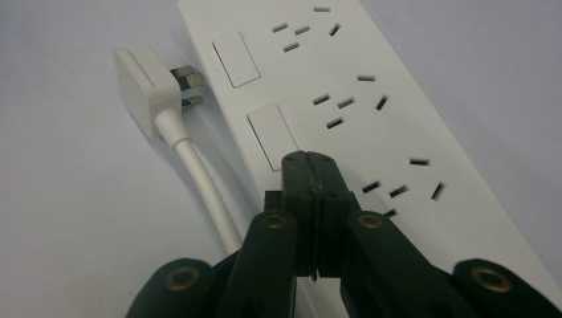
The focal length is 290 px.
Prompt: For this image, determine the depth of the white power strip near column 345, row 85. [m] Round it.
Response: 0.13 meters

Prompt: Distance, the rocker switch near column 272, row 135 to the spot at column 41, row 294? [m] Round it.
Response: 0.13 meters

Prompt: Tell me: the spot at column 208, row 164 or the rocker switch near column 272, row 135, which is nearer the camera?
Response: the rocker switch near column 272, row 135

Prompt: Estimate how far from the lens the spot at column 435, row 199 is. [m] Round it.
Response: 0.11 meters

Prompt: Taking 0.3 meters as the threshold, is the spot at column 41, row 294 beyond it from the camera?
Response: no

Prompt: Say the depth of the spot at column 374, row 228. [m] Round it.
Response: 0.07 meters

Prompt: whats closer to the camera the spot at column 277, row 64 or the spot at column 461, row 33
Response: the spot at column 277, row 64

